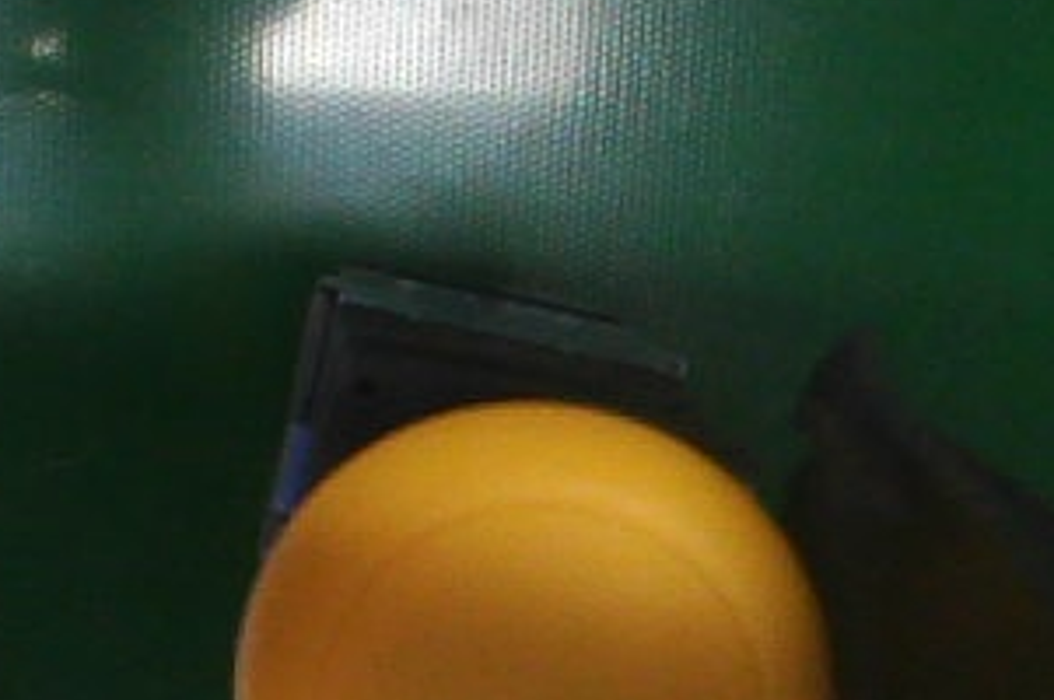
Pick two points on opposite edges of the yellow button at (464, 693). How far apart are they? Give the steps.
Physical size: about 3.9 cm
Endpoints: (236, 693), (828, 693)
Size in pixels = 828 - 236 = 592 px
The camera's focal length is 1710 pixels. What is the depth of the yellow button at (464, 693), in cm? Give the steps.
Depth = focal length * physical size / size in pixels = 1710 * 3.9 / 592 = 11.3 cm
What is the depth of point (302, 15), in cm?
18.2
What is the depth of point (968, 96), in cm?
18.7
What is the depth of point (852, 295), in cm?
18.8
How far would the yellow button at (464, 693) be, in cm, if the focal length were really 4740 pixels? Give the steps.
Depth = focal length * physical size / size in pixels = 4740 * 3.9 / 592 = 31.2 cm
